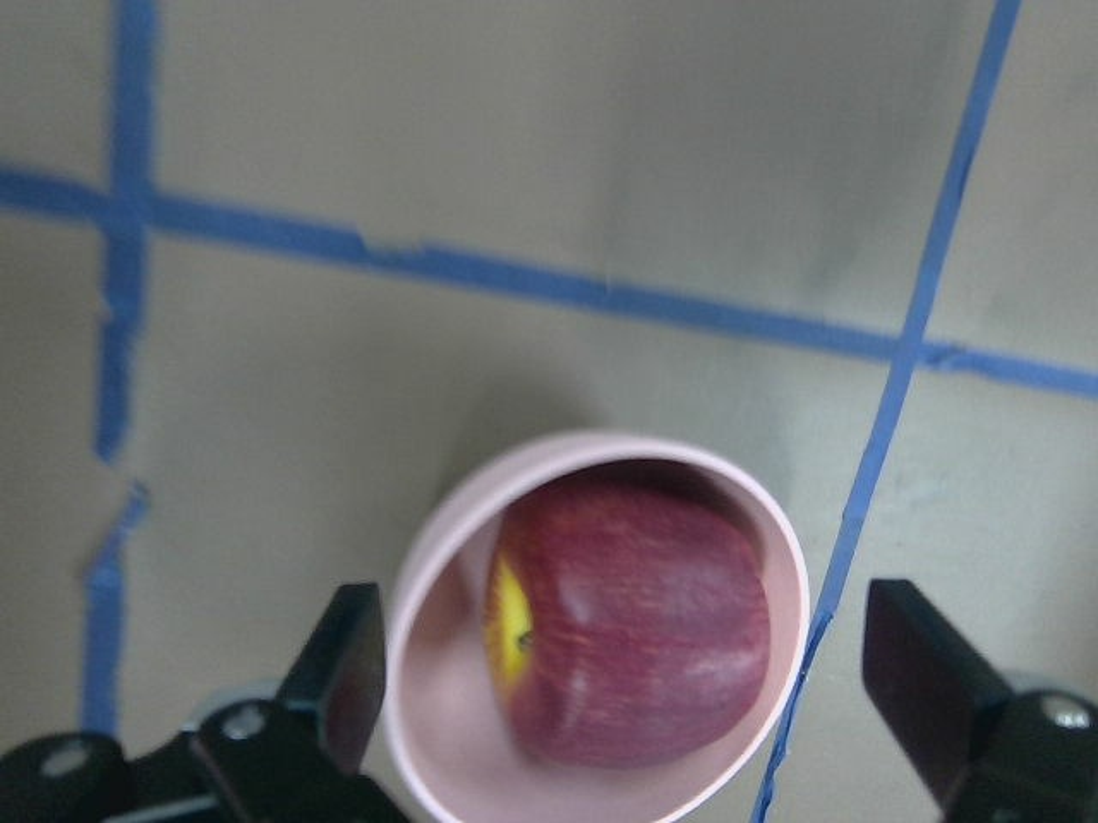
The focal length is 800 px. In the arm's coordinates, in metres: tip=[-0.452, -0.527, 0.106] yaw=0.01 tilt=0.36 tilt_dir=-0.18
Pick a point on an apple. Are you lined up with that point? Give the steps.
Apple: pixel (627, 621)
Where the gripper would land: (527, 491)
Error right in the image ≈ 0.015 m
Error up in the image ≈ -0.025 m
Image right, in the arm's axes = (cos(yaw), sin(yaw)) = (cos(0.01), sin(0.01)) = (1.000, 0.010)
Image up, in the arm's axes = (-sin(yaw), cos(yaw)) = (-0.010, 1.000)
Move = error right · image right + error up · image up = 0.015 · (1.000, 0.010) + (-0.025) · (-0.010, 1.000) = (0.015, -0.025) m
Goal = tip + move = (-0.452, -0.527) + (0.015, -0.025) = (-0.437, -0.552) m
Length of the move = √(0.015² + (-0.025)²) = 0.029 m
Lined up (within 0.02 m)? 0.029 ≥ 0.02, so no
